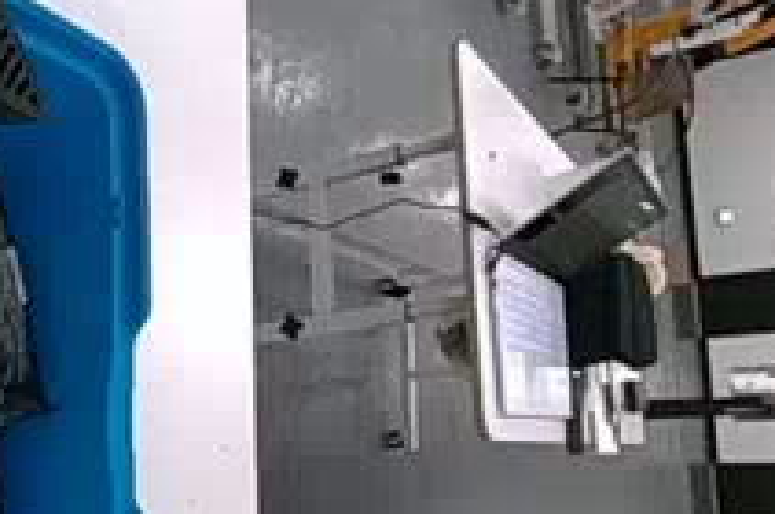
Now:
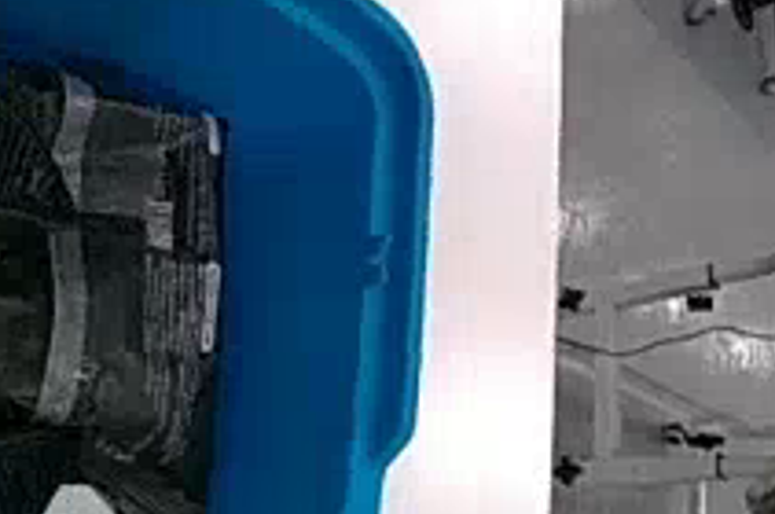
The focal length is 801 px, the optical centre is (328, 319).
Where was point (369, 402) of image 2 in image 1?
[122, 300]
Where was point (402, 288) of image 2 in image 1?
[136, 229]
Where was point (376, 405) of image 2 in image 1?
[125, 298]
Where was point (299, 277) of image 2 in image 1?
[67, 223]
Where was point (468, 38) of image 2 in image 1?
[171, 9]
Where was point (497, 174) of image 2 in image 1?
[201, 116]
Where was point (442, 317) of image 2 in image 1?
[167, 229]
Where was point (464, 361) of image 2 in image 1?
[185, 259]
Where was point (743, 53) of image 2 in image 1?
out of view
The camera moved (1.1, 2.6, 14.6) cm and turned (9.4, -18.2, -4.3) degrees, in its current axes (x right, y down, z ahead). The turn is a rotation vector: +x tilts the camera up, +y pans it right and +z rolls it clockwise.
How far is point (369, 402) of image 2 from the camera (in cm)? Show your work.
In image 1: (122, 300)
Lens distortion: small
Corrected for the turn = (122, 300) rotated by (-9.4, 18.2, 4.3) degrees = (378, 426)
Shift in y = 426 - 402 = 24 px
Pixels from centre = 426 - 319 = 107 px
Depth = (focal length * move down - pixels from centre * move ahead) / shift = (801 * 2.6 - 107 * 14.6) / 24 = (2082.6 - 1562.2) / 24 = 520.4 / 24 = 21.7 cm
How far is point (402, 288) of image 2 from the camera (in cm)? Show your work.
In image 1: (136, 229)
Lens distortion: small
Corrected for the turn = (136, 229) rotated by (-9.4, 18.2, 4.3) degrees = (397, 358)
Shift in y = 358 - 288 = 70 px
Pixels from centre = 358 - 319 = 39 px
Depth = (focal length * move down - pixels from centre * move ahead) / shift = (801 * 2.6 - 39 * 14.6) / 70 = (2082.6 - 569.4) / 70 = 1513.2 / 70 = 21.6 cm
